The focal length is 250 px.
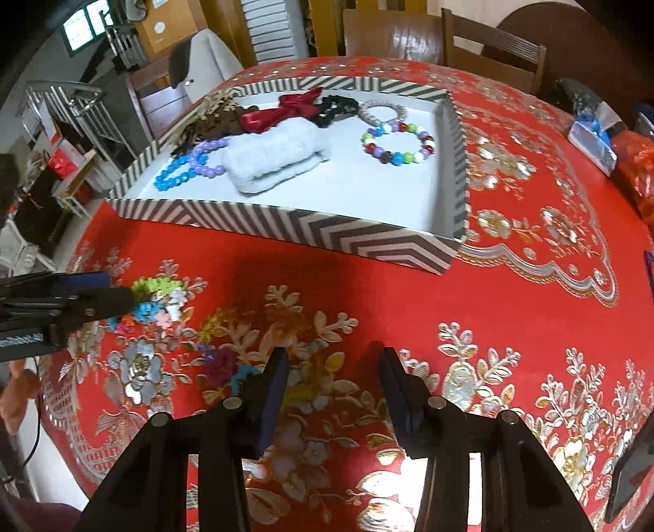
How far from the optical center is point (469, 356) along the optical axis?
0.122 metres

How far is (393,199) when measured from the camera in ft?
0.552

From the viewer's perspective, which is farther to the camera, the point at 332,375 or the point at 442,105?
the point at 442,105

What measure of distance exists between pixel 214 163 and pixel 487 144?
292 mm

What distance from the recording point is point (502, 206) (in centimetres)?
16.2

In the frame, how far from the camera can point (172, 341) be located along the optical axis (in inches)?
5.62

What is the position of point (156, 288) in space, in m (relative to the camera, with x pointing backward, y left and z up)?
(-0.155, 0.128, 0.002)

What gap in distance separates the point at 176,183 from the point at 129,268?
0.098 m

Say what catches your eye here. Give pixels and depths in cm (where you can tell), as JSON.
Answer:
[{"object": "flower-shaped multicolour bracelet", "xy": [160, 303]}, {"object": "blue tissue pack", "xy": [593, 139]}, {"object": "striped tray", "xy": [286, 229], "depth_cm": 14.5}, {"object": "multicolour bead bracelet", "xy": [399, 143]}]

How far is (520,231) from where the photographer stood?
0.494ft

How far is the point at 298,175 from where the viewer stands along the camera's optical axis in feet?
0.622

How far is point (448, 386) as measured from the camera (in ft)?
0.383

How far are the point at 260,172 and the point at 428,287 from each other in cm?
13.5

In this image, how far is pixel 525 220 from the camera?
15.5 centimetres

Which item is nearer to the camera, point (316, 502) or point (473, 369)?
point (316, 502)

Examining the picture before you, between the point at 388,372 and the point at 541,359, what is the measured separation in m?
0.110

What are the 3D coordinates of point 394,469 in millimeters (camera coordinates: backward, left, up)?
(-102, -33, -91)

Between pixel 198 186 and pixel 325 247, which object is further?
pixel 198 186
